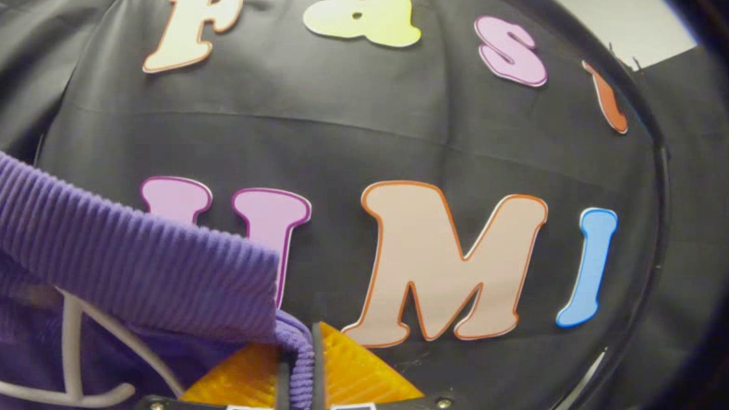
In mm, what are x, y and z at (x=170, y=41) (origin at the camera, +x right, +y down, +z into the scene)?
(-401, -422, 450)

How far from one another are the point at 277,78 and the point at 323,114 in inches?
4.74

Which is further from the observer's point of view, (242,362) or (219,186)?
(219,186)

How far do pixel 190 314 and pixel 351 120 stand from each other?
0.438m

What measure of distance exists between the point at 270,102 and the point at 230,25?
0.853ft

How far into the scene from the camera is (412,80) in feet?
1.621

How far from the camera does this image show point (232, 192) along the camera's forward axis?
0.434 metres

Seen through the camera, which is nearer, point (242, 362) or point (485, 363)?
point (242, 362)

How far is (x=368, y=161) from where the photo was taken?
46.0 cm

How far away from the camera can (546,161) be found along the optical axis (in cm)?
51.8

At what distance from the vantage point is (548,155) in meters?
0.522

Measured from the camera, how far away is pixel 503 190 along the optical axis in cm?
48.7

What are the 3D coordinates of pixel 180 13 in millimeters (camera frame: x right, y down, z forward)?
(-405, -537, 462)

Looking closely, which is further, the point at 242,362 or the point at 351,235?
the point at 351,235

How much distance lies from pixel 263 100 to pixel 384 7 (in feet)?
1.241

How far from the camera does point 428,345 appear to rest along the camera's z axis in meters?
0.472

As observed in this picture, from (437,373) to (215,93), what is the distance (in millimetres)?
725

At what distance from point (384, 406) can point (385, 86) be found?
0.518 meters

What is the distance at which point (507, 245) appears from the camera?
0.480 m

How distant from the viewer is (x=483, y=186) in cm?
48.4

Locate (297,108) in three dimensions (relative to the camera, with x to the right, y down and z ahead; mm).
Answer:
(-107, -184, 460)
